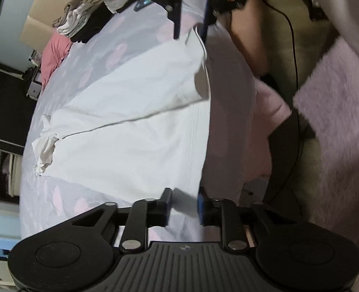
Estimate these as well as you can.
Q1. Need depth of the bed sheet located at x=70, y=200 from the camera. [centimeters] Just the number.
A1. 29.0

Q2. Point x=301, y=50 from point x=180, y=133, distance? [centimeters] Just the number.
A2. 69.9

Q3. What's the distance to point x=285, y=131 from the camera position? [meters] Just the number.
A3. 0.510

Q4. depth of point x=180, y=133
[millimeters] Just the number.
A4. 173

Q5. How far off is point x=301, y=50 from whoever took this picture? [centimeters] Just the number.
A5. 52.7

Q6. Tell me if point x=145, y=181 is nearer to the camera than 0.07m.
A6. Nope.

